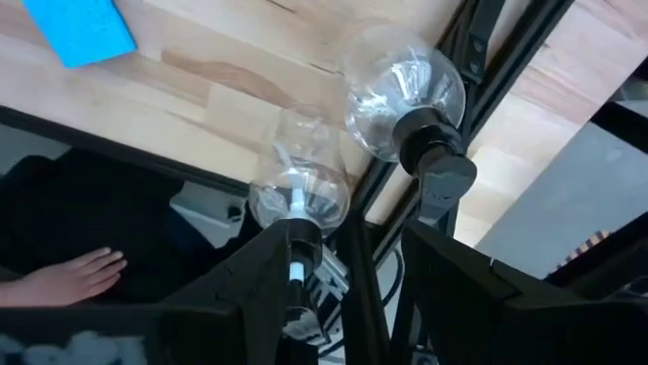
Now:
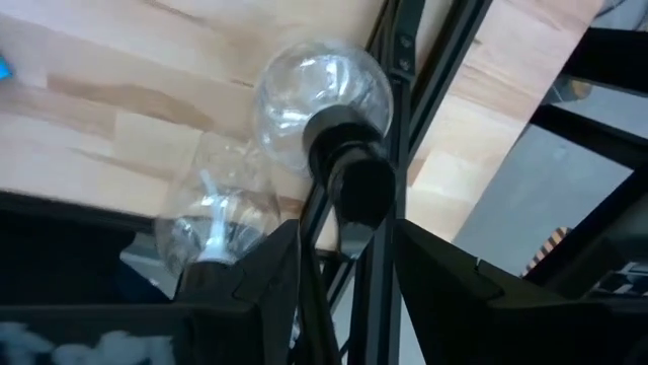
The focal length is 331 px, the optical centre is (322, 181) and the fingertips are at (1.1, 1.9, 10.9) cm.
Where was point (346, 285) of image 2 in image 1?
[393, 247]
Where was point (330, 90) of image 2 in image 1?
[418, 93]
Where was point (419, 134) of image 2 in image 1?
[475, 128]
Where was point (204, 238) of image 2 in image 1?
[288, 201]
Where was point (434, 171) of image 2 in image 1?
[483, 164]
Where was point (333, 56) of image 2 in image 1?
[418, 62]
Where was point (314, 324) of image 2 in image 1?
[362, 280]
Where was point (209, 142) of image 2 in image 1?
[286, 118]
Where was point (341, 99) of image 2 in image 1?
[427, 102]
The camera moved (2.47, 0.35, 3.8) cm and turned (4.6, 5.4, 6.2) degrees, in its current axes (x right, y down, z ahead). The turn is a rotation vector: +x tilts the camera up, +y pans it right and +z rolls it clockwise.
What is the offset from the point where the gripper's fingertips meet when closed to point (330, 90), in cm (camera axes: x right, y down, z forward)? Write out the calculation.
Match in image 1: (418, 93)
Lens distortion: small
With the camera's turn undone = (418, 93) rotated by (-4.6, -5.4, -6.2) degrees = (375, 115)
Disparity in x = 375 - 330 = 45 px
Pixels from centre = 375 - 322 = 53 px
Depth = (focal length × move right - pixels from centre × move ahead) / disparity = (331 × 2.47 - 53 × 3.8) / 45 = (817.57 - 201.4) / 45 = 616.17 / 45 = 13.7 cm
Right of the camera = (x - centre x) × depth / focal length = (330 - 322) × 13.7 / 331 = 0.3 cm
Down from the camera = (y - centre y) × depth / focal length = (90 - 181) × 13.7 / 331 = -3.8 cm
Offset = (right, down, depth) - fingertips = (0.3, -3.8, 13.7) - (1.1, 1.9, 10.9) = (-0.8, -5.7, 2.8) cm
Would the fingertips close on that exact spot? no
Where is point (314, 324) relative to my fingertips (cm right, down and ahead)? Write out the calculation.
Match in image 1: (362, 280)
Lens distortion: small
With the camera's turn undone = (362, 280) rotated by (-4.6, -5.4, -6.2) degrees = (343, 305)
Disparity in x = 343 - 314 = 29 px
Pixels from centre = 343 - 322 = 21 px
Depth = (focal length × move right - pixels from centre × move ahead) / disparity = (331 × 2.47 - 21 × 3.8) / 29 = (817.57 - 79.8) / 29 = 737.77 / 29 = 25.4 cm
Right of the camera ≈ -0.7 cm
Down from the camera ≈ 11.1 cm
Offset = (right, down, depth) - fingertips = (-0.7, 11.1, 25.4) - (1.1, 1.9, 10.9) = (-1.8, 9.2, 14.5) cm
Would the fingertips close on that exact spot? no
